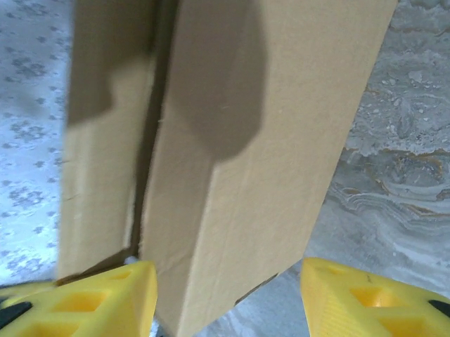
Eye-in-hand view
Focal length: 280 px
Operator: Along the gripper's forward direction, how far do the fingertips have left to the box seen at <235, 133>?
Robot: The box seen at <235, 133> is 5.4 centimeters ahead.
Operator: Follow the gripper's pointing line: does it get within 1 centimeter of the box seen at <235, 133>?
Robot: No
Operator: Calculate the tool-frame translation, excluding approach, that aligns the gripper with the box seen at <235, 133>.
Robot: Go 0.3 centimeters to the right and 3.2 centimeters up.
